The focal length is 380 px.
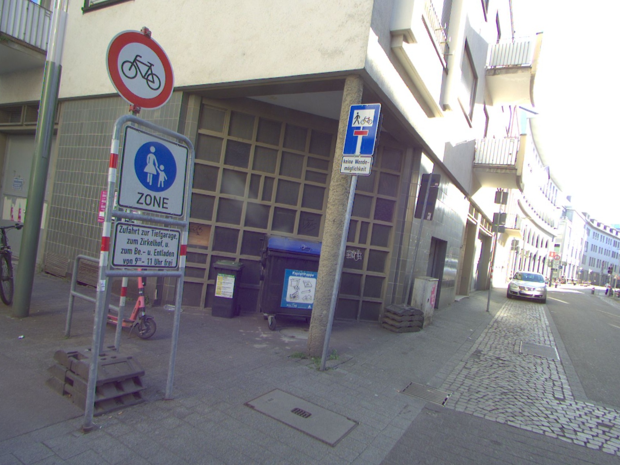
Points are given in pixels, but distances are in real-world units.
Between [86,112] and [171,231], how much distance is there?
655cm

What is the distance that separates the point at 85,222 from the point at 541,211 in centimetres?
5995

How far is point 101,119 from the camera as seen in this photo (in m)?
7.86

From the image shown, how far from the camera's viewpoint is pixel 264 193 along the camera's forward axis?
282 inches

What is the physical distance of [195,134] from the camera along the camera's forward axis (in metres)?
6.78

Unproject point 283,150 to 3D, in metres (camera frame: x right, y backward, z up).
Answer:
(-0.47, -7.16, 1.46)

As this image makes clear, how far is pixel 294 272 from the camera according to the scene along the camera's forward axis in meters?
6.12

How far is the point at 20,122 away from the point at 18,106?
0.45 meters

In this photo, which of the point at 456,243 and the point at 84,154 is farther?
the point at 456,243

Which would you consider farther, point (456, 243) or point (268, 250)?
point (456, 243)

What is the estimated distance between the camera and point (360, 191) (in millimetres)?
7597

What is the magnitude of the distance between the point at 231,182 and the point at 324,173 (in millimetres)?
1747

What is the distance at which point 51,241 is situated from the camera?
8.49 m

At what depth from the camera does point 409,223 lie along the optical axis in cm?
780

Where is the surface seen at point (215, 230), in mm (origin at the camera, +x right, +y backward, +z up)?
(-1686, -6926, 27)

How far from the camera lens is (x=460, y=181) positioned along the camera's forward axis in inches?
427

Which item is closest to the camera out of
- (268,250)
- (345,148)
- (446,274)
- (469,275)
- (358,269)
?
(345,148)

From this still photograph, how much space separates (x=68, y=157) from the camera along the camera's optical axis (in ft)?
27.5

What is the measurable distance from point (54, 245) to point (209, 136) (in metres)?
4.46

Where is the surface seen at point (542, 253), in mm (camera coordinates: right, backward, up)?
(34816, -55695, -3002)

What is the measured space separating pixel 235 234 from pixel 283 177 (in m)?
1.34

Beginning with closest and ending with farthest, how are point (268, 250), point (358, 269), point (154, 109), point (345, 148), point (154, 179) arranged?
point (154, 179) → point (154, 109) → point (345, 148) → point (268, 250) → point (358, 269)

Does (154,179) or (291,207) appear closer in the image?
(154,179)
